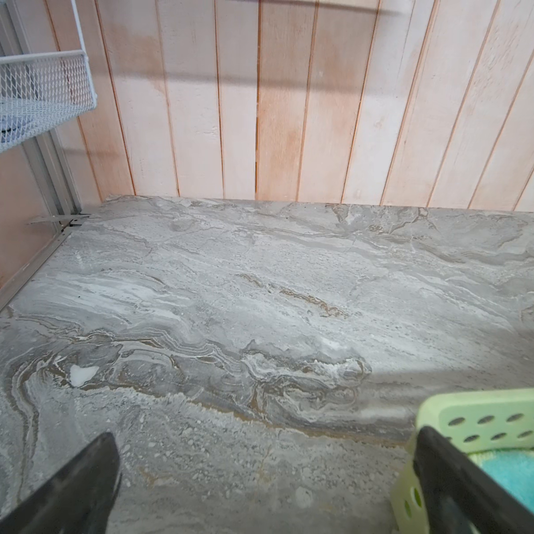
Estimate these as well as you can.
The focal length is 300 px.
The yellow-green basket located at x=531, y=418 lies ahead of the gripper tips, along the gripper axis, by 4 cm.
To line the gripper up with the yellow-green basket located at x=531, y=418, it needs to move 14 cm to the right.
